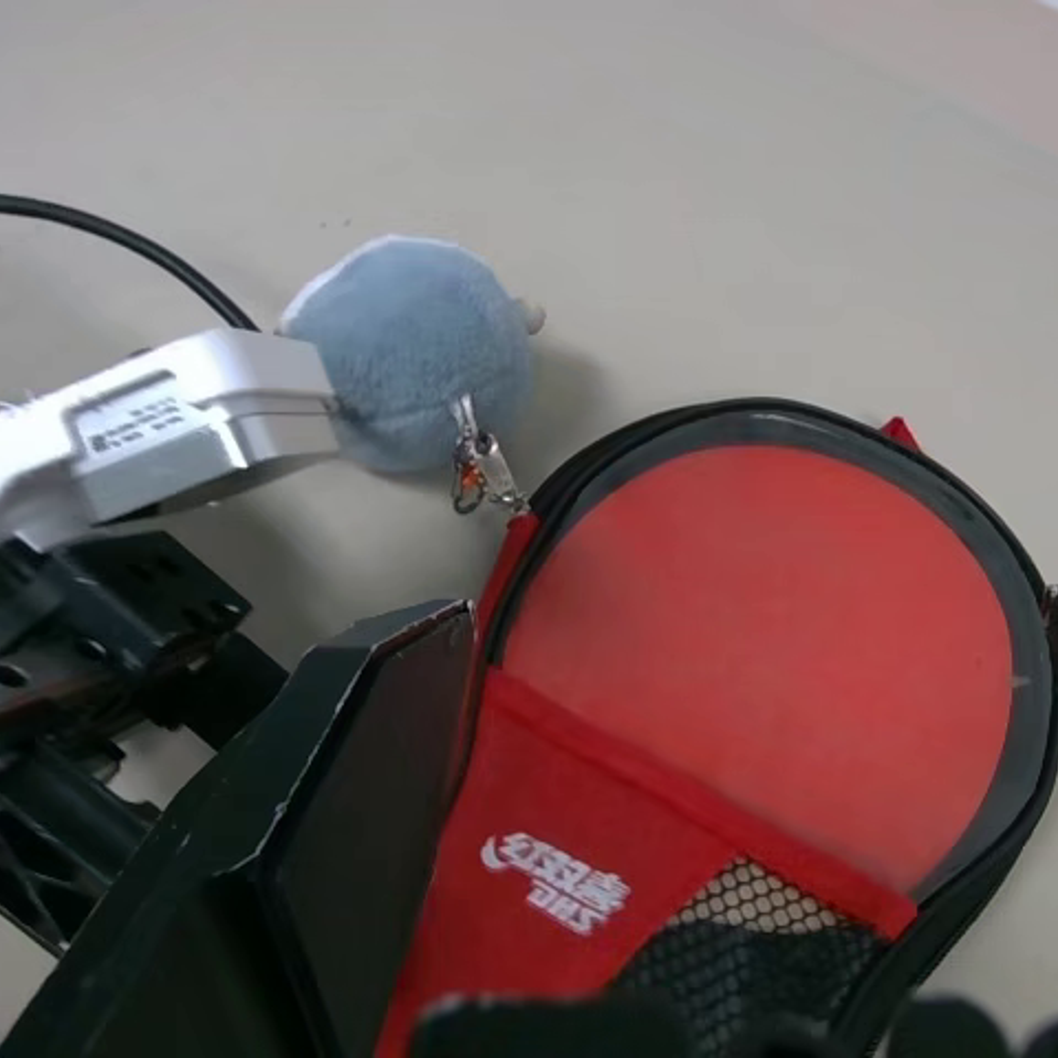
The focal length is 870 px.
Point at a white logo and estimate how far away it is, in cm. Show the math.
Position in the image: (574, 893)
Edges: (489, 840), (612, 914)
Size in pixels = √((612 - 489)² + (914 - 840)²) = 144 px
Physical size ≈ 3.8 cm
Depth = focal length × physical size / size in pixels = 870 × 3.8 / 144 = 23.0 cm
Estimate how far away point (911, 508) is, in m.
0.314
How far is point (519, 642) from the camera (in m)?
0.270
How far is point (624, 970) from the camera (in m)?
0.223
